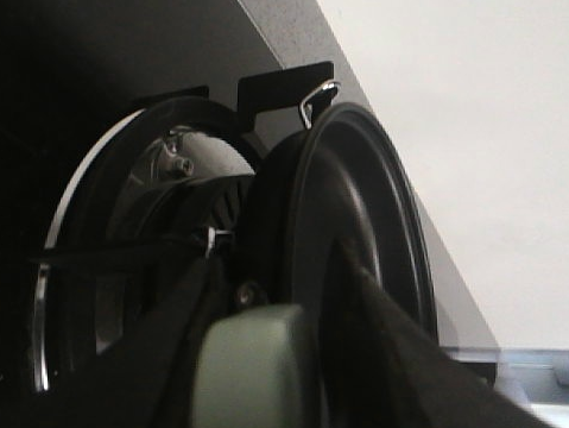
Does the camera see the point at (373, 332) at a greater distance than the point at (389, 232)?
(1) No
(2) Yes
1
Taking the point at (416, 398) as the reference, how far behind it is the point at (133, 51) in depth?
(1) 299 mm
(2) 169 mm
2
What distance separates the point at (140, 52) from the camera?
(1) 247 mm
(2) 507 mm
1
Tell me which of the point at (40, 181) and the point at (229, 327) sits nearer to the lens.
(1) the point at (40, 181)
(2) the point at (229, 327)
2
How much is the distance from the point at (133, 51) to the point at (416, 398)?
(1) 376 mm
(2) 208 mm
2
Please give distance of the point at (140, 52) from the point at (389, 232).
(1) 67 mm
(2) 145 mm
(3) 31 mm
2
